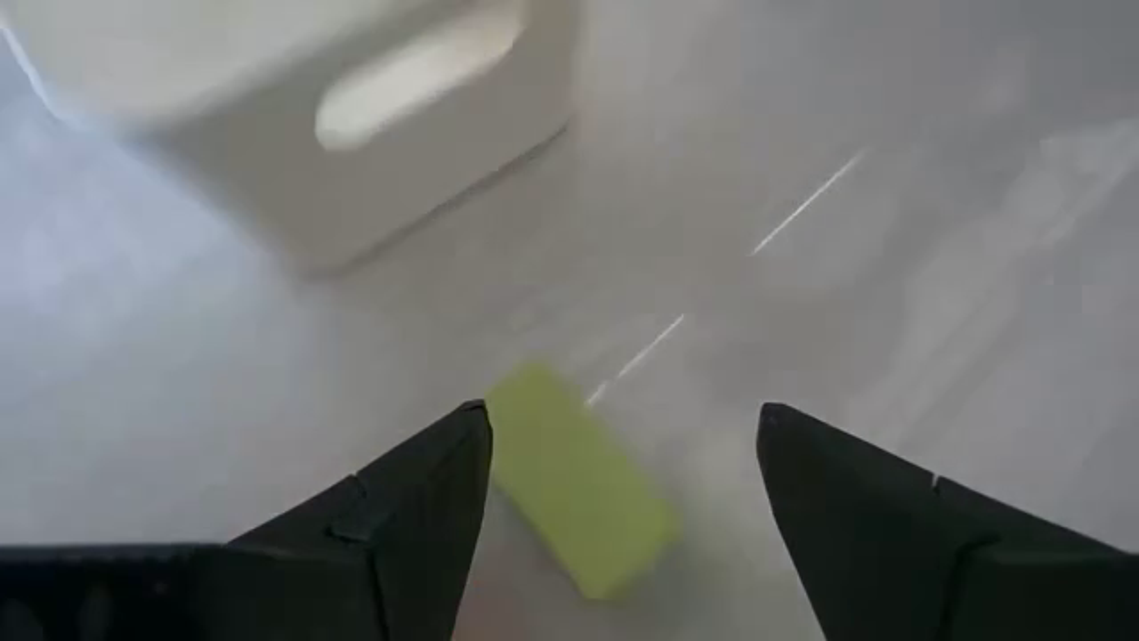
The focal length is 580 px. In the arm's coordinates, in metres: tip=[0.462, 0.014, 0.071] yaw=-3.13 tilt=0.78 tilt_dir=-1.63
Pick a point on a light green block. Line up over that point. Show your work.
Light green block: pixel (579, 479)
Where the gripper would land: (601, 471)
Error right in the picture ≈ -0.006 m
Error up in the picture ≈ -0.002 m
Picture right, in the arm's axes = (cos(yaw), sin(yaw)) = (cos(-3.13), sin(-3.13)) = (-1.000, -0.012)
Picture up, in the arm's axes = (-sin(yaw), cos(yaw)) = (0.012, -1.000)
Move = error right × picture right + error up × picture up = -0.006 × (-1.000, -0.012) + (-0.002) × (0.012, -1.000) = (0.006, 0.002) m
New position = tip + move = (0.462, 0.014) + (0.006, 0.002) = (0.468, 0.016) m
Distance to move = √(0.006² + 0.002²) = 0.006 m
Lined up to begin with (within 0.02 m)? 0.006 < 0.02, so yes
